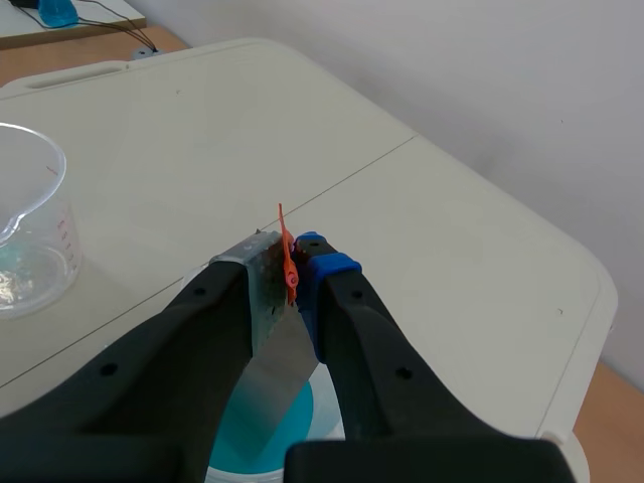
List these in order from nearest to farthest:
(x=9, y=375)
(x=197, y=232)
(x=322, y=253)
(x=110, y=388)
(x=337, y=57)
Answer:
(x=110, y=388), (x=322, y=253), (x=9, y=375), (x=197, y=232), (x=337, y=57)

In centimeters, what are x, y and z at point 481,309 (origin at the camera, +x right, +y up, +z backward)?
(13.5, -6.2, -34.7)

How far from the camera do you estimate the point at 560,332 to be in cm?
35.4

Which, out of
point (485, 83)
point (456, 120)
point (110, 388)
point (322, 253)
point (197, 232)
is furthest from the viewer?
point (456, 120)

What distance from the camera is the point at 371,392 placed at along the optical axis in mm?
63

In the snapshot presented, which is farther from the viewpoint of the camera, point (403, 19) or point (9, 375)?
point (403, 19)

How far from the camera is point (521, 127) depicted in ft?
1.806

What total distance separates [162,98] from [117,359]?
16.40 inches

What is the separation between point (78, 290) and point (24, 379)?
0.063 meters

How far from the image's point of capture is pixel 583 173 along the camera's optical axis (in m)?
0.530

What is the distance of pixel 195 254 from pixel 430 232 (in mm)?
222

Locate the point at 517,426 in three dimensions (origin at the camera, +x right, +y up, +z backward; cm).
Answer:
(13.9, -13.8, -28.7)

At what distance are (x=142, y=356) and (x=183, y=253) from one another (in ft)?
0.837

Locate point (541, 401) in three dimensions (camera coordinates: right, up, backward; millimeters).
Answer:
(167, -128, -304)

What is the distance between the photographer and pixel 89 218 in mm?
306

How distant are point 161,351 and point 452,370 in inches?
10.89

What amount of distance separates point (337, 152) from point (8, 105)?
12.27 inches

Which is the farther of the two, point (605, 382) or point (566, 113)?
point (605, 382)

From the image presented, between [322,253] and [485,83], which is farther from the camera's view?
[485,83]

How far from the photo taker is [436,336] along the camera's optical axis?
31.7cm

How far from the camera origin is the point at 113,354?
6.7 cm

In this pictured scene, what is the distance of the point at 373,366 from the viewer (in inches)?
2.62

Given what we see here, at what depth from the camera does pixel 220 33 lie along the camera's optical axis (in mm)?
828
